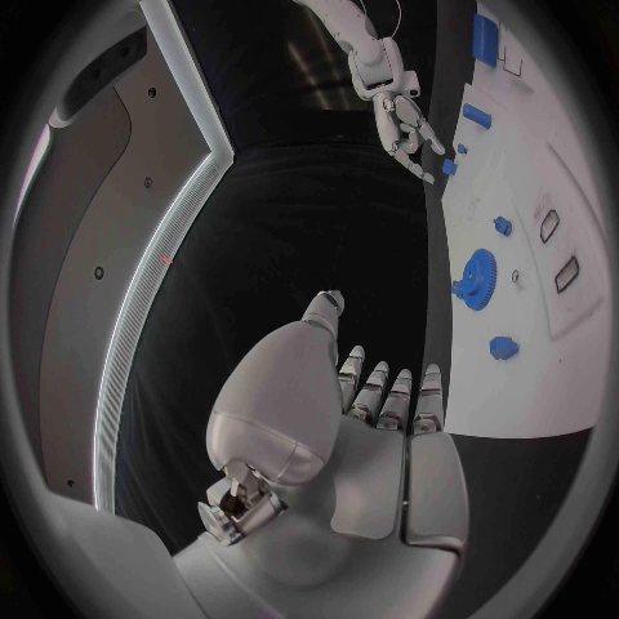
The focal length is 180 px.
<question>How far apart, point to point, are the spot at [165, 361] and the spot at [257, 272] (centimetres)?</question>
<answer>Somewhere around 70.8 centimetres.</answer>
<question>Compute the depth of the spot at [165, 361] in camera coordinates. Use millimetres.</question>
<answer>Its depth is about 811 millimetres.</answer>
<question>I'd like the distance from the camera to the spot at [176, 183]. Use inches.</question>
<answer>The depth is 38.6 inches.</answer>
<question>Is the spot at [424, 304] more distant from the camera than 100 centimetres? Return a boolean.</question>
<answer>false</answer>
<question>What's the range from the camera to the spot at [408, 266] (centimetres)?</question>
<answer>The depth is 65.9 centimetres.</answer>
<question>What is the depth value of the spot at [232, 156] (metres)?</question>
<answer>Looks like 1.295 metres.</answer>
